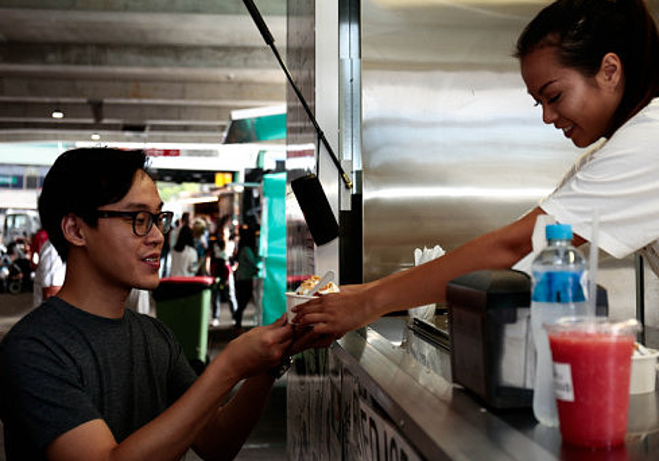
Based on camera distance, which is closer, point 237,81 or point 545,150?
point 545,150

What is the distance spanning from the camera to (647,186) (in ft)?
4.91

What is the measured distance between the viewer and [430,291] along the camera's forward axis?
5.55 feet

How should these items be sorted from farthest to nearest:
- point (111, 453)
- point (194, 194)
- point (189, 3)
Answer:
point (194, 194), point (189, 3), point (111, 453)

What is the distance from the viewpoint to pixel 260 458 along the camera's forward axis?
5.88 metres

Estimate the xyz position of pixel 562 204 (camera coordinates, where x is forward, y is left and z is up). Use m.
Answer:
(1.52, -0.44, 0.05)

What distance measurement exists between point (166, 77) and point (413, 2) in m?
13.7

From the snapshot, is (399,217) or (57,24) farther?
(57,24)

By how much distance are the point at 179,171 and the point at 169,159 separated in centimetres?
75

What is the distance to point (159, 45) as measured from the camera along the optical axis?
1351cm

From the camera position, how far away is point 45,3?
9878 mm

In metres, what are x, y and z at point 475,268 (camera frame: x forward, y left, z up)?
(1.65, -0.30, -0.08)

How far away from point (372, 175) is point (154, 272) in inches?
66.6

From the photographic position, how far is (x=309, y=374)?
2942 millimetres

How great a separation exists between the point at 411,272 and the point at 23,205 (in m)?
43.5

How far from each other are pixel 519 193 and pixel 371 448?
216 cm

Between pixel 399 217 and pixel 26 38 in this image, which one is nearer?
pixel 399 217

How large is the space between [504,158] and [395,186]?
1.70 ft

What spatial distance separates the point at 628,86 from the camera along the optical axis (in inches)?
69.0

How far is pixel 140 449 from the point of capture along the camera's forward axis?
1.54 m

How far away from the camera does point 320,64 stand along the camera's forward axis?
124 inches

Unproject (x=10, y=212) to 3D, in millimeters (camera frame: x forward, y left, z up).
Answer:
(29346, 11477, 656)

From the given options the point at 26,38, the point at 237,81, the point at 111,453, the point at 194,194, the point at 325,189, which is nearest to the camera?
the point at 111,453
